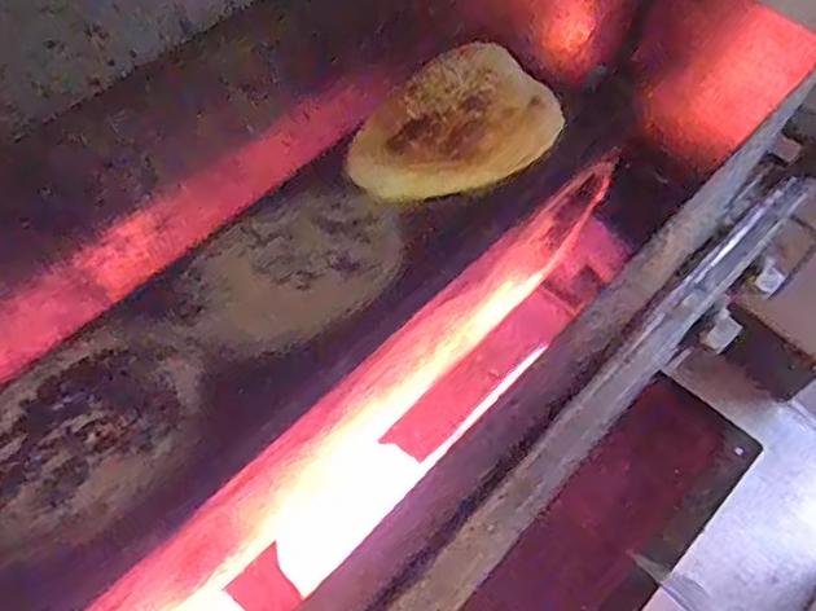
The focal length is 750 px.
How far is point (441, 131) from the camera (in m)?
0.480
